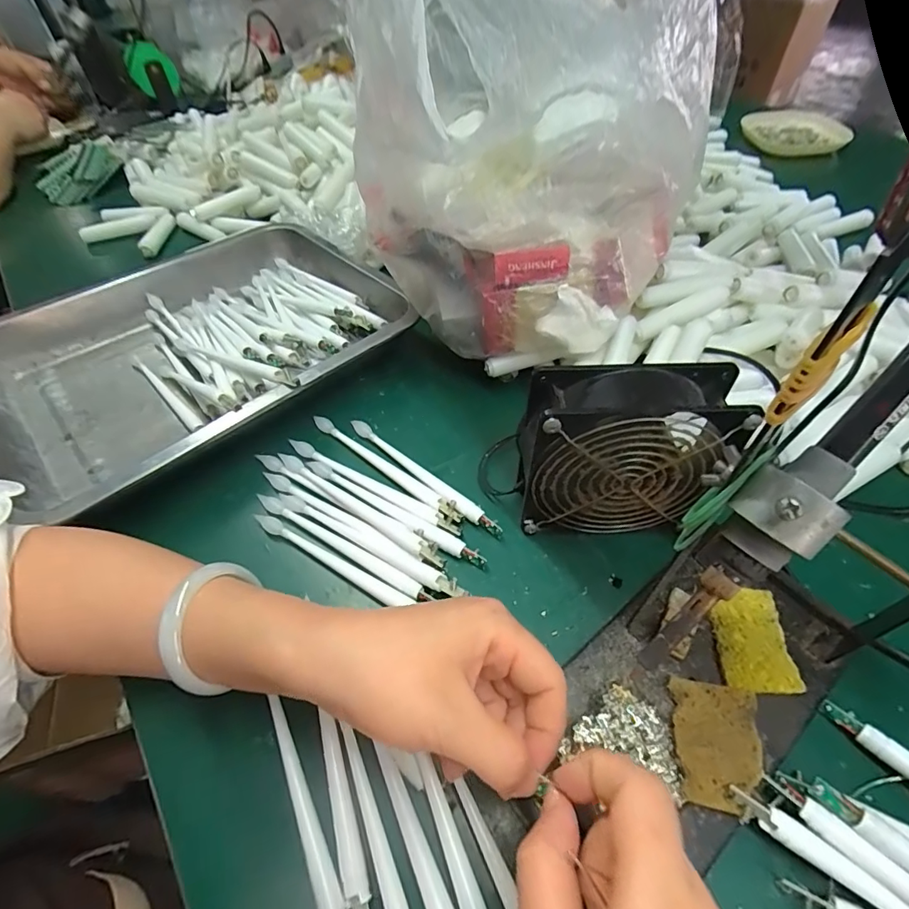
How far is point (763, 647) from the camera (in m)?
0.27
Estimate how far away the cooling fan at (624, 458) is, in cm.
29.5
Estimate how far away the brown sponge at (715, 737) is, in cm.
23.7
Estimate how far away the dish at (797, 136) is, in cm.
71.6
